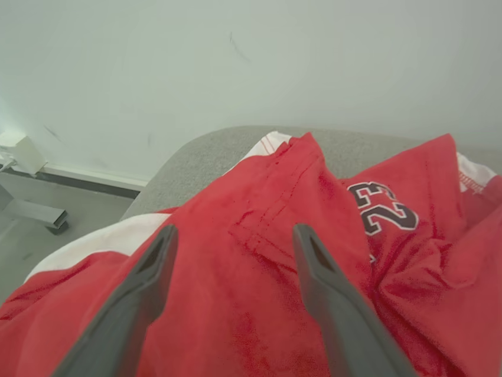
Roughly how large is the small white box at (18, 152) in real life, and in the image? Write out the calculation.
Physical size ≈ 11.4 cm
Endpoints: (4, 133), (34, 174)
Size in pixels = √((34 - 4)² + (174 - 133)²) = 51 px
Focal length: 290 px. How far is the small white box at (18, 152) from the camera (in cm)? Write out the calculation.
Distance = focal length × physical size / size in pixels = 290 × 11.4 / 51 = 64.8 cm
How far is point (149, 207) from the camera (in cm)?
23.2
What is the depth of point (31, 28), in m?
0.454
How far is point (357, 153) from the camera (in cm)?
24.2
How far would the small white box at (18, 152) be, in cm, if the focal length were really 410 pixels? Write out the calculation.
Distance = focal length × physical size / size in pixels = 410 × 11.4 / 51 = 91.6 cm
